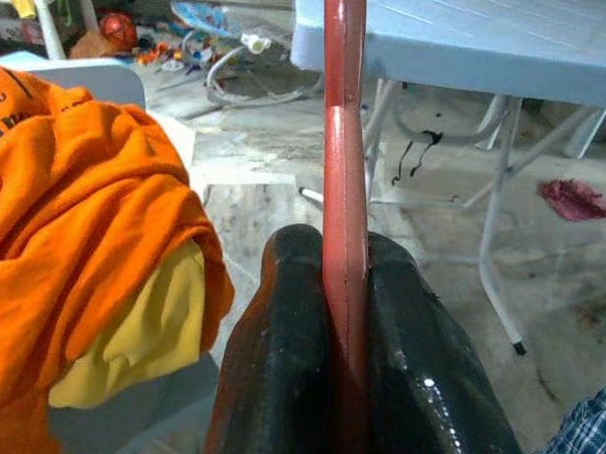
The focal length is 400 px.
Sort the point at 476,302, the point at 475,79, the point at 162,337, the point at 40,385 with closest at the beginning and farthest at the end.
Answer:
1. the point at 40,385
2. the point at 162,337
3. the point at 475,79
4. the point at 476,302

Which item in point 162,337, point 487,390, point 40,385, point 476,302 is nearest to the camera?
point 487,390

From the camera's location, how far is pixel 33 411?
24.0 centimetres

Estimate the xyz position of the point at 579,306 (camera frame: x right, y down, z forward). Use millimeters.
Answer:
(775, 222, 1109)

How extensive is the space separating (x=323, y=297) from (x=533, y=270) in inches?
51.74

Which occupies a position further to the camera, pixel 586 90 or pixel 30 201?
pixel 586 90

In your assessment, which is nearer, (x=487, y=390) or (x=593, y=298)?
(x=487, y=390)

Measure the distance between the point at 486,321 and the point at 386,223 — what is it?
0.408 m

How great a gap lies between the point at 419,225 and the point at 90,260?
114.5cm

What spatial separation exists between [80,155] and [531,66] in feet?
1.342

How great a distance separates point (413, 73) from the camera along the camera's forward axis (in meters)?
0.386

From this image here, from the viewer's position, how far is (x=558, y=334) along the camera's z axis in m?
1.033

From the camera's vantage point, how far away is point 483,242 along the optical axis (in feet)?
3.289

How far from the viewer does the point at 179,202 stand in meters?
0.311

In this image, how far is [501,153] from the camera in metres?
0.938

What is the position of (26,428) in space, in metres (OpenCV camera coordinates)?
(-0.163, 0.119, 0.242)

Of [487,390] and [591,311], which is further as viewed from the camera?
[591,311]

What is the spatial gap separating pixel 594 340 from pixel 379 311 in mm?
1252

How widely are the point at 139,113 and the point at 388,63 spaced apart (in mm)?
238

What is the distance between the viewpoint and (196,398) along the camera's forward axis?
1.815ft

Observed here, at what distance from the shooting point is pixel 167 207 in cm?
30.2

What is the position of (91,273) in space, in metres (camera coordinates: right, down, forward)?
(-0.130, 0.029, 0.250)

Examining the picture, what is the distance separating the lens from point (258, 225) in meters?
1.207
